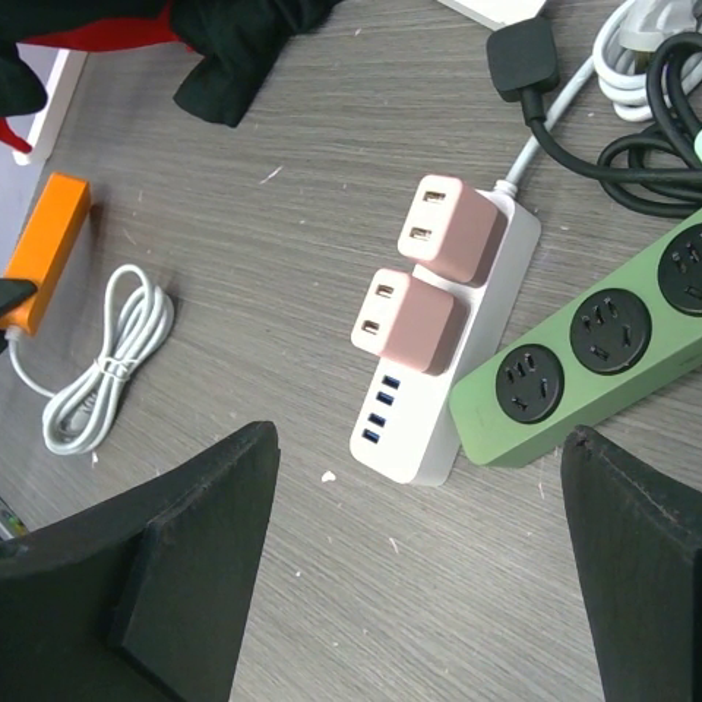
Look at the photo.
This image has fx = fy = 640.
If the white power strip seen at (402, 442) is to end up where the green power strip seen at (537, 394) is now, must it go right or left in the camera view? right
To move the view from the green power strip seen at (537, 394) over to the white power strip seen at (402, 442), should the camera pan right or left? left
